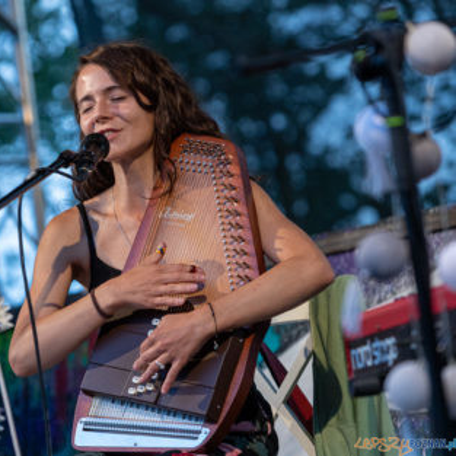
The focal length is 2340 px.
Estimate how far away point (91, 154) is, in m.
3.95
